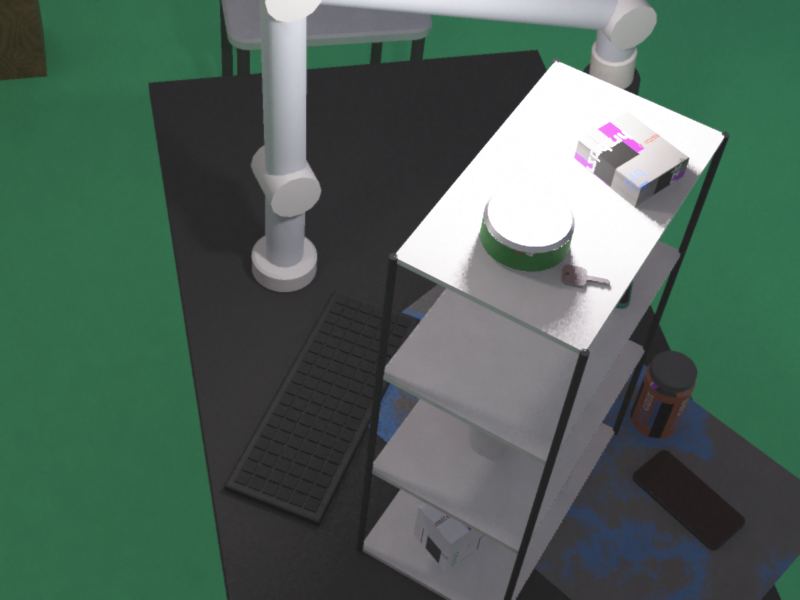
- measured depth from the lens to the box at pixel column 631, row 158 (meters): 1.25
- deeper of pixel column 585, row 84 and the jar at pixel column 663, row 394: jar at pixel column 663, row 394
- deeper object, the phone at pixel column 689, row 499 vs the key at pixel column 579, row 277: phone
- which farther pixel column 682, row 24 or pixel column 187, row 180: pixel column 682, row 24
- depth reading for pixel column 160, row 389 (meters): 2.67
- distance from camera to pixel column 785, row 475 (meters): 1.72
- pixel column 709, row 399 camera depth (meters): 2.77
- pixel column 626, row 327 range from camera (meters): 1.39
